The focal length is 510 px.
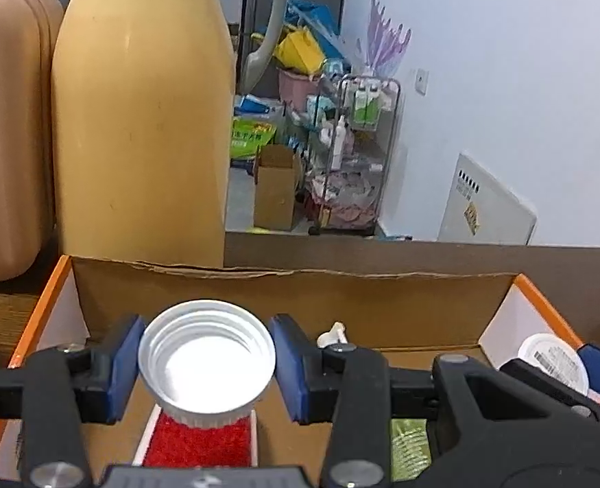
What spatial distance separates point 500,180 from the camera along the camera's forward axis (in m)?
1.283

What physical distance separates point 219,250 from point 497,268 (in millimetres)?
302

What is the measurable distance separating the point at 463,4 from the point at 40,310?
155.9 cm

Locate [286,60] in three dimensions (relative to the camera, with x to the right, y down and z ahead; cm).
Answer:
(-5.2, -94.0, 252.5)

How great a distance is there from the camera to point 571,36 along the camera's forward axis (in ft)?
3.167

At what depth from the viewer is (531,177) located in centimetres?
115.3

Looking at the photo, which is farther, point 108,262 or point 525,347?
point 108,262

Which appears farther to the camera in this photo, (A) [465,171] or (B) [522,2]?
(A) [465,171]

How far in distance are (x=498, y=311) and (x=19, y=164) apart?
1.226 feet

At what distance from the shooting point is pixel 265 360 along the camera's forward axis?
0.469 ft

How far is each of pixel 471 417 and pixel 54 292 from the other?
25.4 cm

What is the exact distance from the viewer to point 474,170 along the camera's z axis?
1.391 metres

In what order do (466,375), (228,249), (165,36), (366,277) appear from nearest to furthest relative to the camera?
(466,375) → (165,36) → (366,277) → (228,249)

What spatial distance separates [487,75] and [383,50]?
88.7 cm

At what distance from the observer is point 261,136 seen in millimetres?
2609

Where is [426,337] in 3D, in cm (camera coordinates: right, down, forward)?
(9.8, 7.2, 38.4)

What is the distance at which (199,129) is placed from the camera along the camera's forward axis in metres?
0.346

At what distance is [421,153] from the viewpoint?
1.779 metres

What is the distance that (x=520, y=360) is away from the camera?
0.596 ft

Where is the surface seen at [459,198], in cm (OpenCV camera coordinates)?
(47.4, -12.5, 146.0)

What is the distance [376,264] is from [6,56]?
37.3cm

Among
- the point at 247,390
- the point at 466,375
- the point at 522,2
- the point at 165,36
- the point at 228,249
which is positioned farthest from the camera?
the point at 522,2

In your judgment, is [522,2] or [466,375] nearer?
[466,375]
